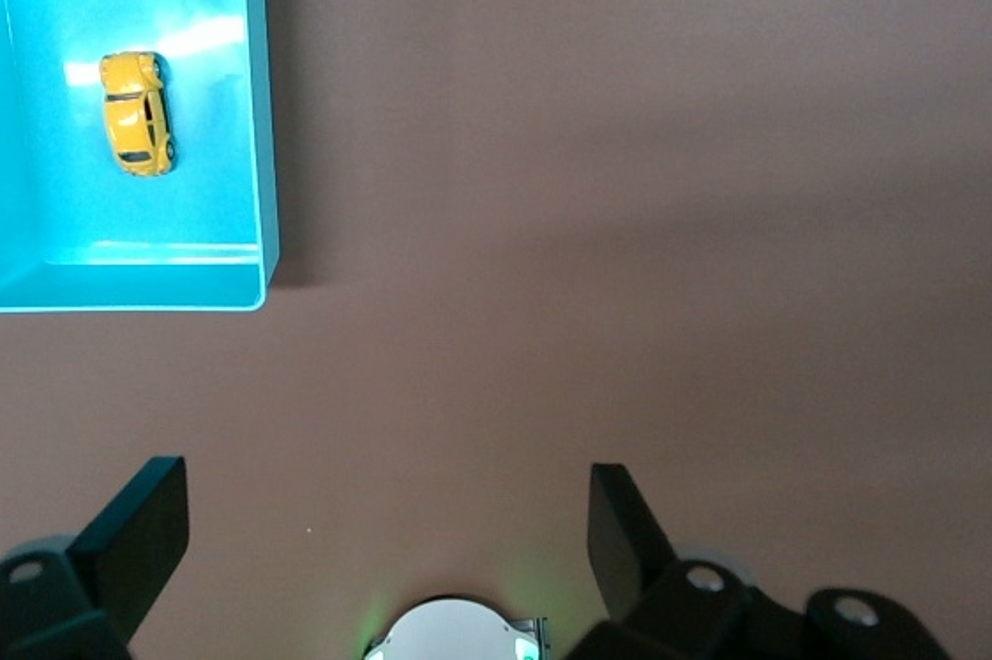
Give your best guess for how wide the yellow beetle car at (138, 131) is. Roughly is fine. 5 centimetres
